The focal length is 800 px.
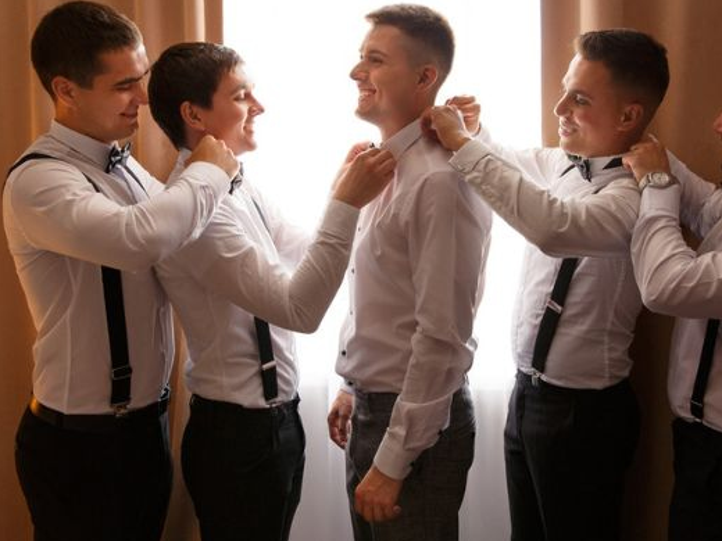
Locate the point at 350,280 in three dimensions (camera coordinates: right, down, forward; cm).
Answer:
(-3, 3, 202)

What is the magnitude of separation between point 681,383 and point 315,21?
63.4 inches

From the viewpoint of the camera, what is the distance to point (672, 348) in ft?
6.93

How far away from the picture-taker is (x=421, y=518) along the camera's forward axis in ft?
6.04

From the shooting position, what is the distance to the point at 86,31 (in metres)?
1.93

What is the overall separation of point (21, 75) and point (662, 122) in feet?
6.88

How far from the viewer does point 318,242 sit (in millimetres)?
1876

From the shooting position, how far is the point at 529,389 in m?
2.18

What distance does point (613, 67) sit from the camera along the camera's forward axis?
2.08 metres

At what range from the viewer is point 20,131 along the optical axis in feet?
8.94

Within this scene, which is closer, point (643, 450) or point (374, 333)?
point (374, 333)

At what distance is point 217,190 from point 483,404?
4.18 feet

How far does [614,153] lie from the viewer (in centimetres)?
213

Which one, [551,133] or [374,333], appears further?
[551,133]

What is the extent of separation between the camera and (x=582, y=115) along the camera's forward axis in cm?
212

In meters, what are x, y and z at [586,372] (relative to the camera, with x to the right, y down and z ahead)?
(0.60, 0.27, 2.10)

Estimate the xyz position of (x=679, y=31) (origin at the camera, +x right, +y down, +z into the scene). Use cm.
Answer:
(99, -75, 246)

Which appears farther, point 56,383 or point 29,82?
point 29,82

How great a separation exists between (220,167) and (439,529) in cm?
100

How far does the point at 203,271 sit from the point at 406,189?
1.70 ft

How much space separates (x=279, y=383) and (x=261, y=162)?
93cm
